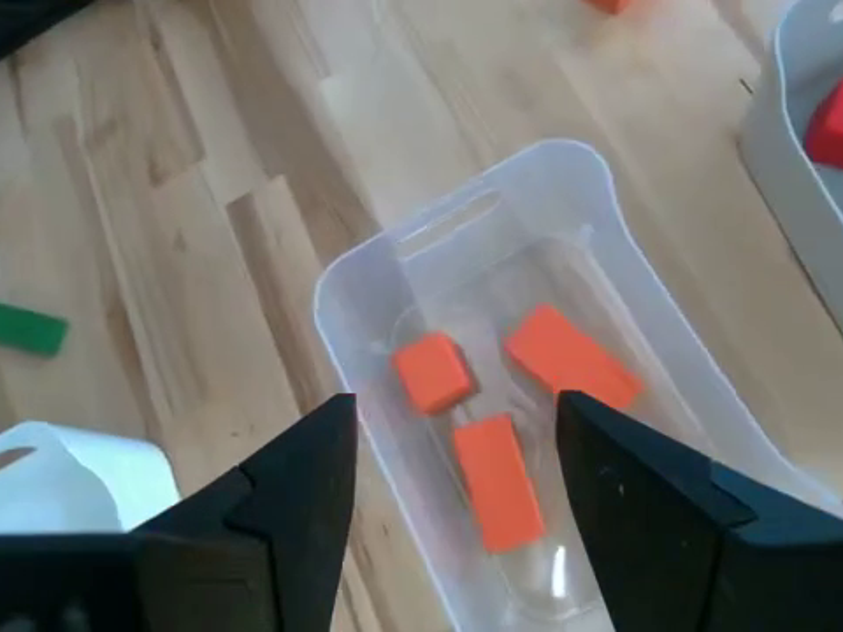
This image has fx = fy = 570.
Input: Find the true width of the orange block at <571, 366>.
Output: 3.0 centimeters.
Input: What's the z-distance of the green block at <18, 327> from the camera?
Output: 38.0 centimeters.
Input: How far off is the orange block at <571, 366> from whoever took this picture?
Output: 26.5 centimeters.
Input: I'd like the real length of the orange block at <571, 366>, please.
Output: 6.0 centimeters.
